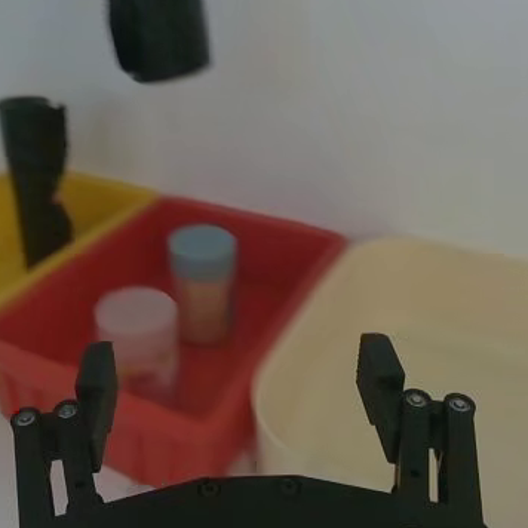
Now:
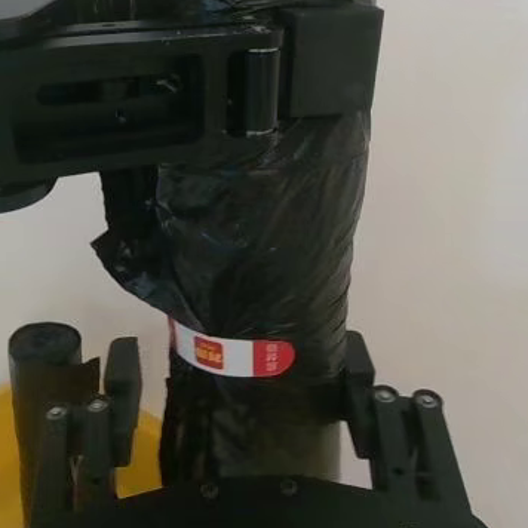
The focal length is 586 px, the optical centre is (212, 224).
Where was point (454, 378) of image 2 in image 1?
[270, 58]
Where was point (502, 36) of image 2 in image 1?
out of view
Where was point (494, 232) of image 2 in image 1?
out of view
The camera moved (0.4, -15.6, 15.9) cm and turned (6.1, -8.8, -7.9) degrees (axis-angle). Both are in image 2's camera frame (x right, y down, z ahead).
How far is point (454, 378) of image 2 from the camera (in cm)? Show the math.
In image 1: (270, 58)
Lens distortion: small
With the camera's turn undone = (270, 58) rotated by (-6.1, 8.8, 7.9) degrees = (379, 135)
Parallax in y = 135 − 378 = -243 px
Pixels from centre = 135 − 224 = -89 px
Depth = (focal length × move down − pixels from centre × move ahead) ÷ parallax = (586 × (-15.6) − (-89) × 15.9) ÷ (-243) = (-9141.6 − (-1415.1)) ÷ (-243) = -7726.5 ÷ (-243) = 31.8 cm
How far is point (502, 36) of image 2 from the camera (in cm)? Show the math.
In image 1: out of view, so can't triangulate
Estimated depth ≈ 25.3 cm
